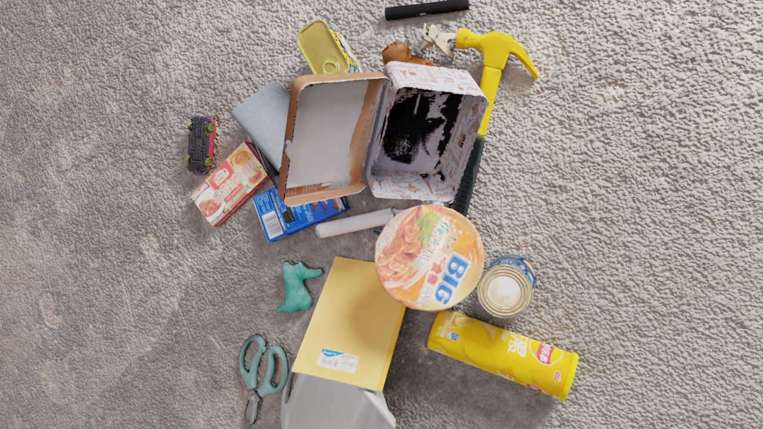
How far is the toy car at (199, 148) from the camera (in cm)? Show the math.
Opposite edges: (202, 115), (197, 175)
Actual span parallel to the image plane ≈ 10.7 cm
Span in the image = sqrt((202 - 197)^2 + (175 - 115)^2) = 60 px
Focal length ≈ 550 px
Depth = focal length * actual span / span in the image = 550 * 10.7 / 60 = 98.1 cm
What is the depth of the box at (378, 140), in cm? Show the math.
Opposite edges: (284, 135), (477, 129)
Actual span parallel to the image plane ≈ 25.5 cm
Span in the image = sqrt((477 - 284)^2 + (135 - 129)^2) = 193 px
Depth = focal length * actual span / span in the image = 550 * 25.5 / 193 = 72.7 cm
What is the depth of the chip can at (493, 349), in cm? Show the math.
Opposite edges: (430, 328), (574, 377)
Actual span parallel to the image plane ≈ 22.7 cm
Span in the image = sqrt((574 - 430)^2 + (377 - 328)^2) = 152 px
Depth = focal length * actual span / span in the image = 550 * 22.7 / 152 = 82.1 cm
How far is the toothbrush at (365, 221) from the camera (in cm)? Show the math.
Opposite edges: (315, 230), (405, 210)
Actual span parallel to the image plane ≈ 15.0 cm
Span in the image = sqrt((405 - 315)^2 + (230 - 210)^2) = 92 px
Depth = focal length * actual span / span in the image = 550 * 15.0 / 92 = 89.7 cm
